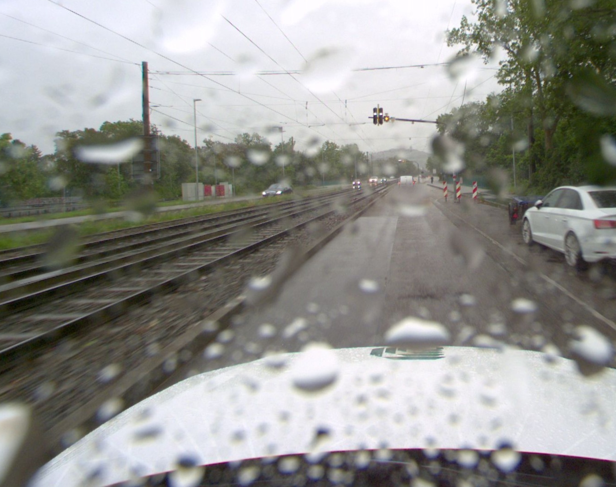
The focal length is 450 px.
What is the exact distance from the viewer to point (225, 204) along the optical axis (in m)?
25.9

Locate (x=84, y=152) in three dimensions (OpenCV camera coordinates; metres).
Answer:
(-25.40, -11.00, 58.41)

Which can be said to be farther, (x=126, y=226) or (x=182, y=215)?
(x=182, y=215)

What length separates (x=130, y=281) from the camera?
26.7ft

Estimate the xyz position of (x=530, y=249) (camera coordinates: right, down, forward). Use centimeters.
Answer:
(466, 17, 871)

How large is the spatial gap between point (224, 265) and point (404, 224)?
280 inches

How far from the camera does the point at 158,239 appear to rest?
42.7 feet

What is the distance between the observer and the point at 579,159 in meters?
19.4

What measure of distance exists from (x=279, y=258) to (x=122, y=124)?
73.8 m

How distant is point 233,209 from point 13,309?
1864 centimetres

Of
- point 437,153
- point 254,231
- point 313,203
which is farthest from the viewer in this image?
point 313,203

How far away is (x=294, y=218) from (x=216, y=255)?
8803mm

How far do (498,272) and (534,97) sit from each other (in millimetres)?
19443

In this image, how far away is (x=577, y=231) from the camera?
255 inches

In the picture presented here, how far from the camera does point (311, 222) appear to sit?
1576cm

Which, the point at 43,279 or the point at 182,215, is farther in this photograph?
the point at 182,215

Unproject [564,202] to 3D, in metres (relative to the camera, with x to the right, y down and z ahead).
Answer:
(4.51, -0.67, 7.14)

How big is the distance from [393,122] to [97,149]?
4489cm

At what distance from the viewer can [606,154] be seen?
16412 millimetres

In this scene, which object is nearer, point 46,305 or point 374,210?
point 46,305

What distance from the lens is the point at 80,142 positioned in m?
60.5

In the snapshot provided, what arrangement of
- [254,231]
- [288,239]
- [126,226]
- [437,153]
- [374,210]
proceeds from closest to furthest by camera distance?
[288,239] → [254,231] → [126,226] → [374,210] → [437,153]

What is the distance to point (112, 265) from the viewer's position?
9.54 m
